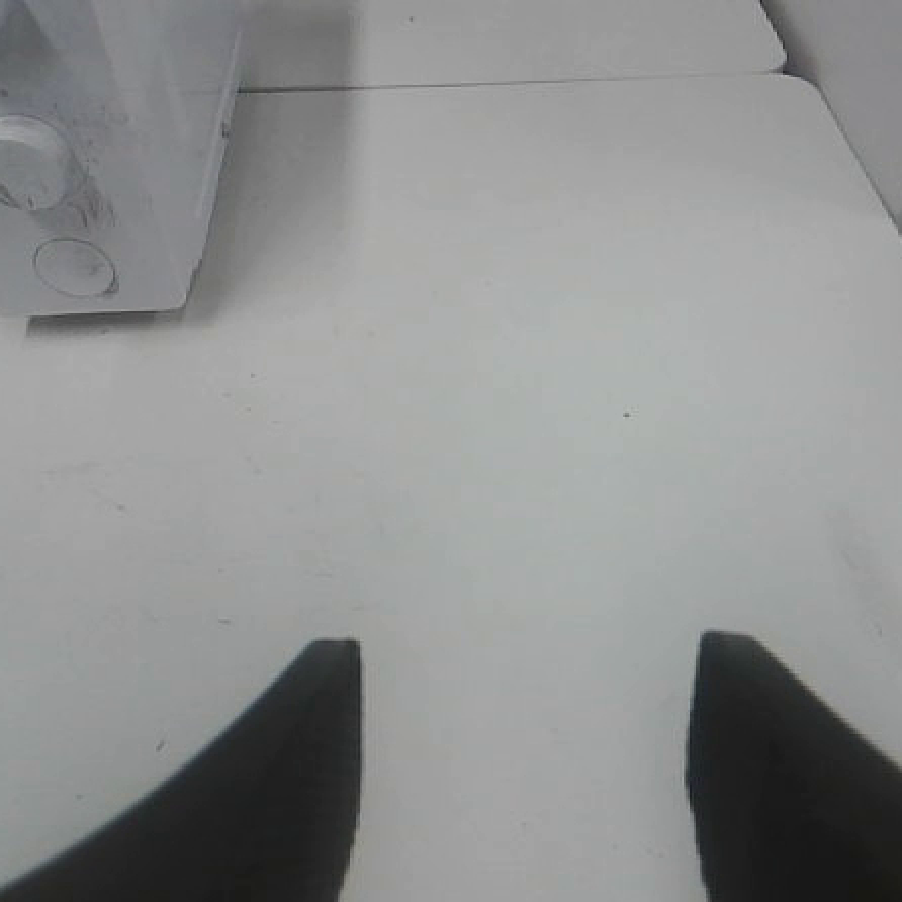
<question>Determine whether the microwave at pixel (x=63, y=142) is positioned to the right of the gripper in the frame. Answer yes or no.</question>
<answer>No.</answer>
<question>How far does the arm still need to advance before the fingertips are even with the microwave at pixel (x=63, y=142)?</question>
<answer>0.357 m.</answer>
